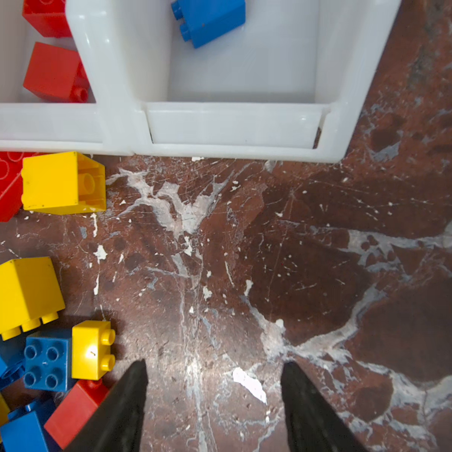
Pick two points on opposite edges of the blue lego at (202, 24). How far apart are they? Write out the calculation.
Physical span ≈ 4.2 cm
Opposite edges: (181, 24), (243, 24)
Span in the image = 243 - 181 = 62 px
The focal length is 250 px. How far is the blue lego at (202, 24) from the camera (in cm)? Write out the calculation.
Depth = focal length × physical span / span in the image = 250 × 4.2 / 62 = 16.9 cm
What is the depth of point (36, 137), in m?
0.159
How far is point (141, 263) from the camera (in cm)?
18.1
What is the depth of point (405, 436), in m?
0.151
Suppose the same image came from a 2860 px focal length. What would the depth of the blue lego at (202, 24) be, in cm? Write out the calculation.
Depth = focal length × physical span / span in the image = 2860 × 4.2 / 62 = 193.7 cm
